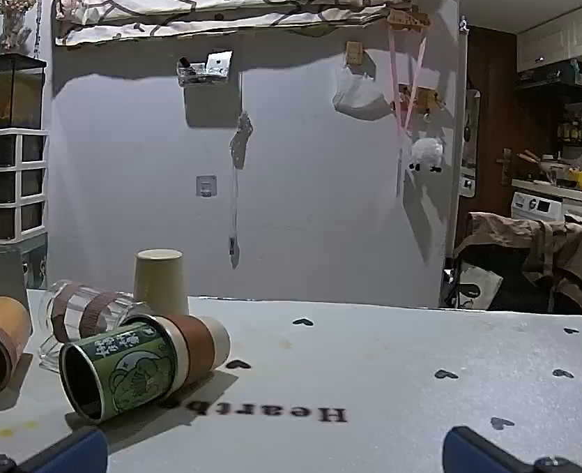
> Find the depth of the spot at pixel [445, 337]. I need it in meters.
about 0.68 metres
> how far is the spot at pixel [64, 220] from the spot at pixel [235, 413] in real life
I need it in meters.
about 1.15 metres
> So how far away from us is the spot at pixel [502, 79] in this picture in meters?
about 3.39 metres
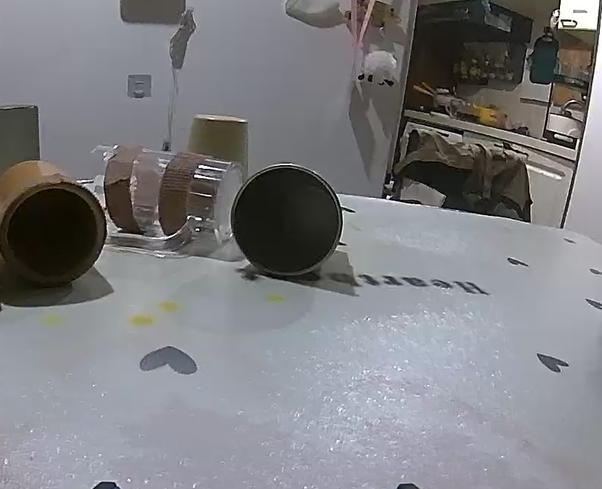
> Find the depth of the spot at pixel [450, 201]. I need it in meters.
about 1.52 metres
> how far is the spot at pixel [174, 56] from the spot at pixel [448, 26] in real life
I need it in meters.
about 2.64 metres
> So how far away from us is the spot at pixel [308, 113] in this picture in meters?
about 1.38 metres
